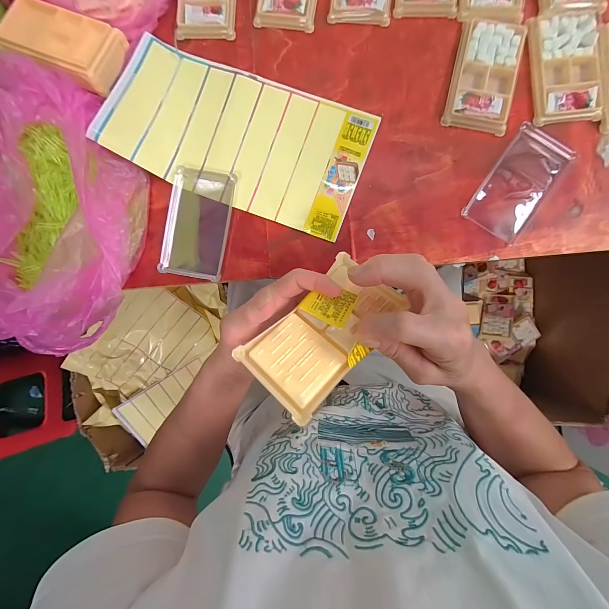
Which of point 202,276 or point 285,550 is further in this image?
point 202,276

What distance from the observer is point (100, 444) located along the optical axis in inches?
32.48

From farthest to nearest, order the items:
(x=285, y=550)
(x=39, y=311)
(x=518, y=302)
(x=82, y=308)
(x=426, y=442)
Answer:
1. (x=518, y=302)
2. (x=82, y=308)
3. (x=39, y=311)
4. (x=426, y=442)
5. (x=285, y=550)

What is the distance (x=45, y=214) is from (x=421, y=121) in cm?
51.2

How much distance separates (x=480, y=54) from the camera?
36.9cm

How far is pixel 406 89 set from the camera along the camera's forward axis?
1.254 ft

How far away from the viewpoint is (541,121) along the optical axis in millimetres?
367

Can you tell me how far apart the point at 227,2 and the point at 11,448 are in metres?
1.33

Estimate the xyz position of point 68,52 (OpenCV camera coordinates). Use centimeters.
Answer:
(-29.5, -31.6, 36.2)

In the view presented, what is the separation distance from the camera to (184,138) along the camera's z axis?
0.39 m

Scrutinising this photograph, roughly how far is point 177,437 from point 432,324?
0.27 m

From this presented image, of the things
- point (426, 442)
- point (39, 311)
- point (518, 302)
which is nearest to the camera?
point (426, 442)

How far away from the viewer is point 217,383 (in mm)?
286

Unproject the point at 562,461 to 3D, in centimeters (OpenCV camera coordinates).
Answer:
(25.2, 15.3, 28.2)

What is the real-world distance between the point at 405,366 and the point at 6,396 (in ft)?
5.22

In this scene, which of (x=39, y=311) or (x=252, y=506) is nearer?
(x=252, y=506)

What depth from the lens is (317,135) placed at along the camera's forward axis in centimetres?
38.3

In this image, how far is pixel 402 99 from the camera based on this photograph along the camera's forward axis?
38.3 cm

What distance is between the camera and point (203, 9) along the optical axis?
1.272 ft

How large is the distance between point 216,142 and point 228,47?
0.13 m

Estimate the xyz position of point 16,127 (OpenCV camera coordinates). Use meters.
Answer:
(-0.362, -0.223, 0.364)

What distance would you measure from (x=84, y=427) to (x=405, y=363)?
941mm

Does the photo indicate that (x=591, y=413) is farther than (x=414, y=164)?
Yes
